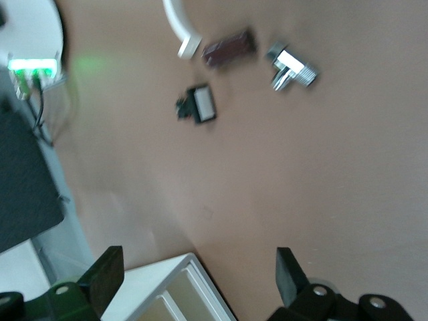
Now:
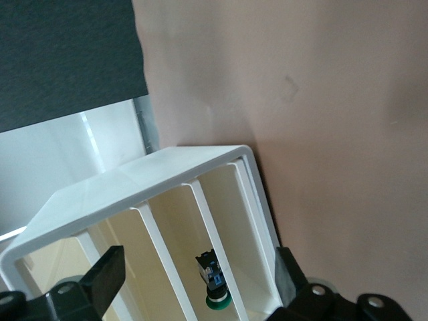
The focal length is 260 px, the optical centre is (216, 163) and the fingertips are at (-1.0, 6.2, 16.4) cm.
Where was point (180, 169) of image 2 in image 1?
[150, 287]
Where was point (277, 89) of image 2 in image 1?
[200, 214]
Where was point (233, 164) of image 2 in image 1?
[185, 269]
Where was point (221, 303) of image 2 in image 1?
out of view
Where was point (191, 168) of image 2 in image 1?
[160, 283]
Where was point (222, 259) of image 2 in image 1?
out of view
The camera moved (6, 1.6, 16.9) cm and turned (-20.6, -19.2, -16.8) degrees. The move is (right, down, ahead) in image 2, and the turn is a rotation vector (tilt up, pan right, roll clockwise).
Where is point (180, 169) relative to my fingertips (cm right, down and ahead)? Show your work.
In image 1: (150, 287)
Lens distortion: small
Without the rotation = (150, 287) rotated by (20.6, 19.2, 16.8) degrees = (224, 174)
Shift in x = 224 - 180 = 44 px
Pixels from centre = 224 - 216 = 8 px
Depth = (focal length * move right - pixels from centre * move ahead) / shift = (260 * 6 - 8 * 16.9) / 44 = (1560 - 135.2) / 44 = 1424.8 / 44 = 32.4 cm
Right of the camera = (x - centre x) * depth / focal length = (180 - 216) * 32.4 / 260 = -4.5 cm
Down from the camera = (y - centre y) * depth / focal length = (169 - 163) * 32.4 / 260 = 0.7 cm
Offset = (right, down, depth) - fingertips = (-4.5, 0.7, 32.4) - (-1.0, 6.2, 16.4) = (-3.5, -5.5, 16.0) cm
If I closed now, would that point be between the fingertips? no
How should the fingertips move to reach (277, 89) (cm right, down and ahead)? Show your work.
In image 1: (200, 214)
Lens distortion: small
Without the rotation = (200, 214) rotated by (20.6, 19.2, 16.8) degrees = (288, 126)
Shift in y = 126 - 89 = 37 px
Pixels from centre = 126 - 163 = -37 px
Depth = (focal length * move down - pixels from centre * move ahead) / shift = (260 * 1.6 - (-37) * 16.9) / 37 = (416 - (-625.3)) / 37 = 1041.3 / 37 = 28.1 cm
Right of the camera = (x - centre x) * depth / focal length = (277 - 216) * 28.1 / 260 = 6.6 cm
Down from the camera = (y - centre y) * depth / focal length = (89 - 163) * 28.1 / 260 = -8.0 cm
Offset = (right, down, depth) - fingertips = (6.6, -8.0, 28.1) - (-1.0, 6.2, 16.4) = (7.6, -14.2, 11.7) cm
If I closed now, would that point be between the fingertips? no
